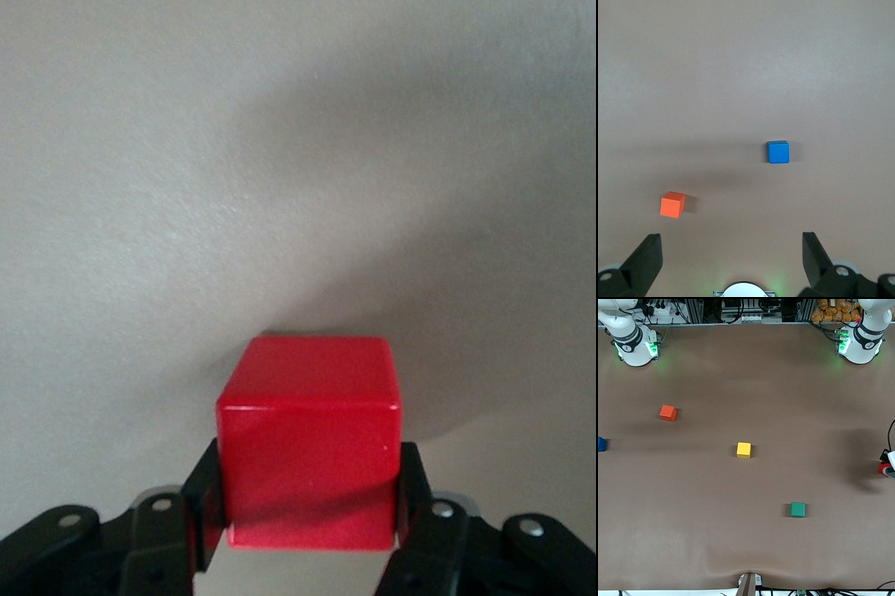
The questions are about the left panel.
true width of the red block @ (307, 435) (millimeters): 51
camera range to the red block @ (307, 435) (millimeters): 132
